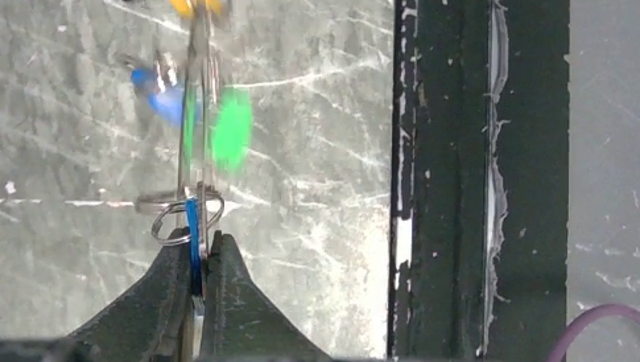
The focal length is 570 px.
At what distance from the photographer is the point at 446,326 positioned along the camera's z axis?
15.86 inches

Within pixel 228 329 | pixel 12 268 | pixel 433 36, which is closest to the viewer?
pixel 228 329

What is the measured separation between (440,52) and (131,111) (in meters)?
0.212

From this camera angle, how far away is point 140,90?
36.6 cm

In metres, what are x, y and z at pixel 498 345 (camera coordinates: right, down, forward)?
(0.117, 0.110, 0.405)

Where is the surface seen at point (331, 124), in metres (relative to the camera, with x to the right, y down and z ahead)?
(0.007, -0.038, 0.390)

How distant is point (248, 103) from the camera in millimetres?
379

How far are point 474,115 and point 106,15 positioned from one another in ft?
0.844

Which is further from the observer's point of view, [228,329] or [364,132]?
[364,132]

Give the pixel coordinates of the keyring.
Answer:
(198,108)

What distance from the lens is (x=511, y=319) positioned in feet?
1.336

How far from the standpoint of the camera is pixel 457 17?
0.404m

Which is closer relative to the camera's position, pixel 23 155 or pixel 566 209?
pixel 23 155

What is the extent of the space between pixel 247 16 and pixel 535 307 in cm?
27.6

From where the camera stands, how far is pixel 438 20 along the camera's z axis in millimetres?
403

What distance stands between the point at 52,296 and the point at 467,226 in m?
0.282

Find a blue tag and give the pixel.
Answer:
[194, 250]

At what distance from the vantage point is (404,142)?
0.398 m

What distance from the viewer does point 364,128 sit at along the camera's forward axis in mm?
394
